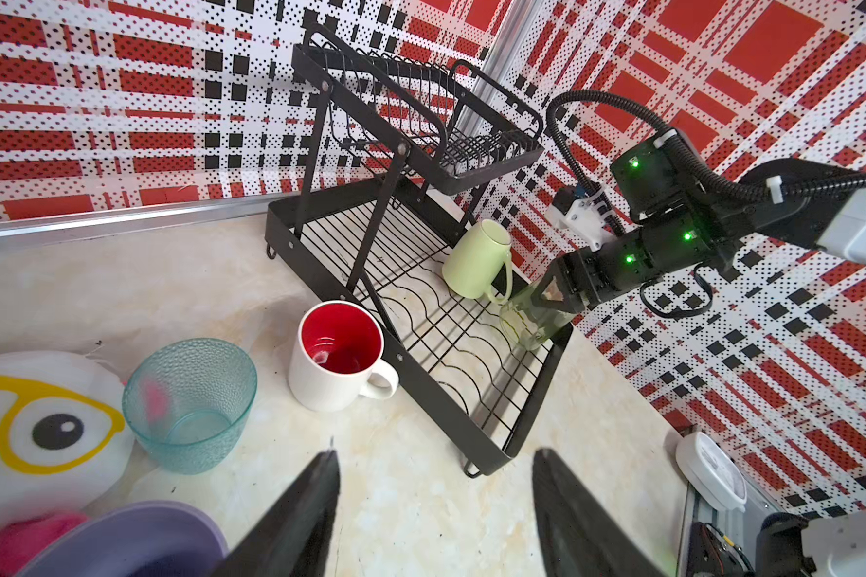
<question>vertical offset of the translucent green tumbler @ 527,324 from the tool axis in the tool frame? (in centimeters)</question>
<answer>The up/down offset of the translucent green tumbler @ 527,324 from the tool axis, in gripper coordinates, is 20.0 centimeters down.</answer>
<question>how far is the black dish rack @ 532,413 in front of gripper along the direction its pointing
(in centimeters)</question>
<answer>The gripper's remaining advance to be level with the black dish rack @ 532,413 is 22.7 centimeters.</answer>
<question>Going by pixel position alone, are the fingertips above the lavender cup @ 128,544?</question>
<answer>Yes.</answer>
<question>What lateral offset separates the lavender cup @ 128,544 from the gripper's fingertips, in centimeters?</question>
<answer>The side offset from the fingertips to the lavender cup @ 128,544 works out to 16.6 centimeters to the left.</answer>
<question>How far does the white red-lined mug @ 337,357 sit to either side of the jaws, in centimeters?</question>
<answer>The left/right displacement of the white red-lined mug @ 337,357 relative to the tool tip is 11.4 centimeters to the left.</answer>
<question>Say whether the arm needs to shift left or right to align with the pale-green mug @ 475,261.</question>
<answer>Relative to my fingers, the pale-green mug @ 475,261 is on my right.</answer>
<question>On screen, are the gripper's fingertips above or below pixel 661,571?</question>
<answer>The gripper's fingertips appear above pixel 661,571 in the picture.</answer>
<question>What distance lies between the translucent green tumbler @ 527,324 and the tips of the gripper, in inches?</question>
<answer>From the fingertips, the distance to the translucent green tumbler @ 527,324 comes to 17.4 inches.</answer>
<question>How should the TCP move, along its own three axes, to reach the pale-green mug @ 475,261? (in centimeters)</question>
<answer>Using the gripper's own axes, the move from the fingertips to the pale-green mug @ 475,261 is 6.4 centimeters to the right, 11.2 centimeters down and 39.9 centimeters forward.</answer>
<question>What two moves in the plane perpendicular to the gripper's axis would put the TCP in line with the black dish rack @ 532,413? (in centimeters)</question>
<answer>The sideways and vertical offset from the gripper's axis to the black dish rack @ 532,413 is 12.1 centimeters to the right and 22.7 centimeters down.</answer>
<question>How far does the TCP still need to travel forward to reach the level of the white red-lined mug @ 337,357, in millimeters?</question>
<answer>Along where the gripper points, the separation between its tips and the white red-lined mug @ 337,357 is 247 millimeters.</answer>
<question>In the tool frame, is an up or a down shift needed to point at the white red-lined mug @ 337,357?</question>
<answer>To aim directly at the white red-lined mug @ 337,357, the end effector must shift, in its own frame, down.</answer>
